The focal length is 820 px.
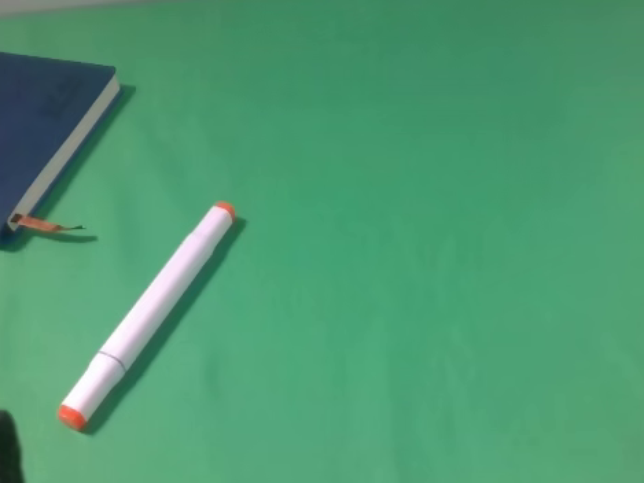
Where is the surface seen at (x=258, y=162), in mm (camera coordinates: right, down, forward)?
(-40, -50, 526)

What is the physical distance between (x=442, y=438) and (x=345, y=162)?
0.646 feet

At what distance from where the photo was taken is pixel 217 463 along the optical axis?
1.280ft

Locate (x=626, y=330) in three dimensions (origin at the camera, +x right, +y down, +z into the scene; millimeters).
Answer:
(152, 44, 419)

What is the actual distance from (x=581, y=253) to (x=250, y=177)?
202 mm

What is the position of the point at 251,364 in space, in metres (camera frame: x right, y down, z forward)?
(-0.036, 0.063, 0.425)

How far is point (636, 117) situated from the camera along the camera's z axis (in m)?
0.524

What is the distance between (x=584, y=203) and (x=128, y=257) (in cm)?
26.5

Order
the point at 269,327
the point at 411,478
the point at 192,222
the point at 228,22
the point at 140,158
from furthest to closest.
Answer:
1. the point at 228,22
2. the point at 140,158
3. the point at 192,222
4. the point at 269,327
5. the point at 411,478

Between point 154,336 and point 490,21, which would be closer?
point 154,336

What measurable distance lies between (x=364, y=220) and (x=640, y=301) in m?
0.154

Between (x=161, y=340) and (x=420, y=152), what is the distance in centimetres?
19.9

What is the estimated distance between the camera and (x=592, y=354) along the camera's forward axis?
412mm

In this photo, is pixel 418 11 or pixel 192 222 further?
pixel 418 11

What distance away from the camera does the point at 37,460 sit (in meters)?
0.401

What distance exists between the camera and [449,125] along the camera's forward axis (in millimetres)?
534

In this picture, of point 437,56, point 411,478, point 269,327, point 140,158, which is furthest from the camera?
point 437,56

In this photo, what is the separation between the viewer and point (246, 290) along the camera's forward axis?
45.7cm

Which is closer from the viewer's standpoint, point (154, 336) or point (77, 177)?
point (154, 336)

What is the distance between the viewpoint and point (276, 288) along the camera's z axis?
45.6cm

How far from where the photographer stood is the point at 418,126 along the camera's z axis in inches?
21.09

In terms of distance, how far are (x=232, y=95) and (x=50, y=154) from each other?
13.0 cm

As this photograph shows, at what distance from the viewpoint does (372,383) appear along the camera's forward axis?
411 mm
